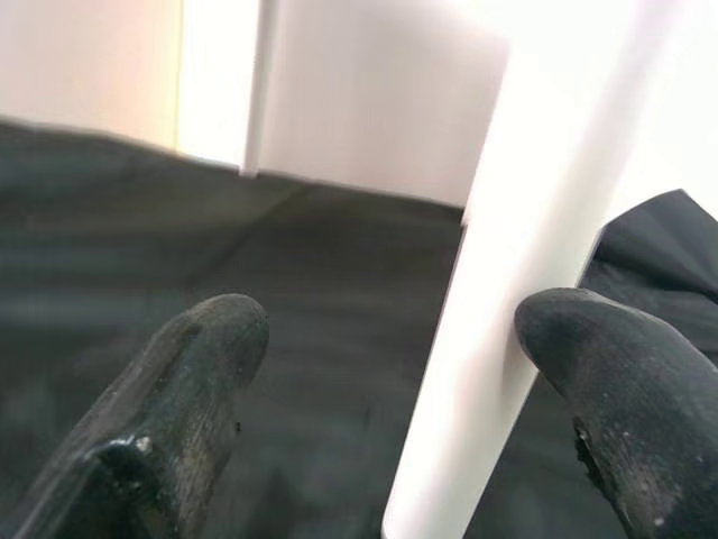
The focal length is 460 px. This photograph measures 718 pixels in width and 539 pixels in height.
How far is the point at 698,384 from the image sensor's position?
0.198 feet

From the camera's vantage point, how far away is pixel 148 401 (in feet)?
0.201

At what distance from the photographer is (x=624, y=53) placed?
8.4 centimetres

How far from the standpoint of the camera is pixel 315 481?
145mm

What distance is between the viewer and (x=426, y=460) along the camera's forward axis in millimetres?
122

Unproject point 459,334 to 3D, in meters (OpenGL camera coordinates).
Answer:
(0.024, -0.017, -0.110)

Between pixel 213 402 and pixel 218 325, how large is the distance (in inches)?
0.58

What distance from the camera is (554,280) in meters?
0.101

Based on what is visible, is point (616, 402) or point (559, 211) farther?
point (559, 211)

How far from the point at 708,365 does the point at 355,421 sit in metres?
0.132

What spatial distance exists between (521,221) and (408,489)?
8.2 cm

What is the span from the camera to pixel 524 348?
96mm

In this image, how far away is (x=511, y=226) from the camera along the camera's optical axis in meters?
0.099

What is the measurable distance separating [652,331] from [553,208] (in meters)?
0.034

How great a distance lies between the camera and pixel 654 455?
60 mm

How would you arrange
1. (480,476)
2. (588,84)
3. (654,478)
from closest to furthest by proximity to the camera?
(654,478), (588,84), (480,476)

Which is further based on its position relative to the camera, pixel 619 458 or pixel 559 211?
pixel 559 211

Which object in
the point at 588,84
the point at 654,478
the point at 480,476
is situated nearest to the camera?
the point at 654,478

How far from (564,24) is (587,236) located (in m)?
0.043

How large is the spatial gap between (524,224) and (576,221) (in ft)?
0.035

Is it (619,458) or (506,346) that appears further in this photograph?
(506,346)

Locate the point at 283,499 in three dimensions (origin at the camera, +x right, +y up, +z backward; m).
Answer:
(-0.023, -0.071, -0.136)

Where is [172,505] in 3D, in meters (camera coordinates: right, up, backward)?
(-0.025, -0.032, -0.059)
